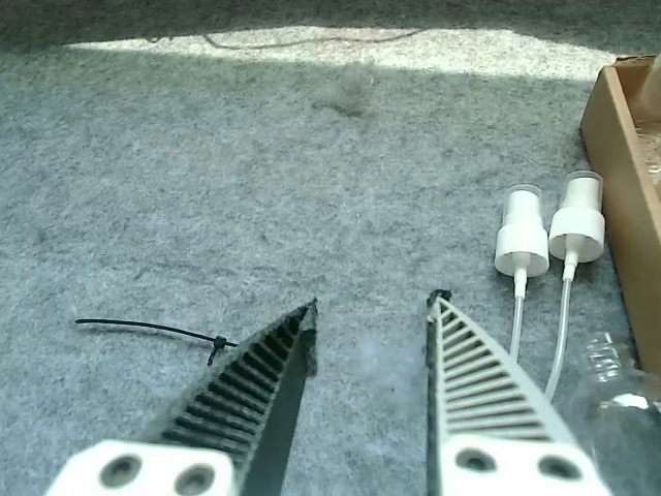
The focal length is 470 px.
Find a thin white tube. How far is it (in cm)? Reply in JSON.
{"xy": [561, 345], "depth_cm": 20.0}
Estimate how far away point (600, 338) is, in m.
0.202
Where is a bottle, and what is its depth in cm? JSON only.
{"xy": [614, 413], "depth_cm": 18.3}
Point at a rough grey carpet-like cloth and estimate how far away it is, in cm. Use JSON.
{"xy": [184, 186], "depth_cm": 27.0}
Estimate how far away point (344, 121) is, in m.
0.279
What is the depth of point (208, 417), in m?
0.092
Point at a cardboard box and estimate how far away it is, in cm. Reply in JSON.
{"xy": [632, 204], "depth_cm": 20.0}
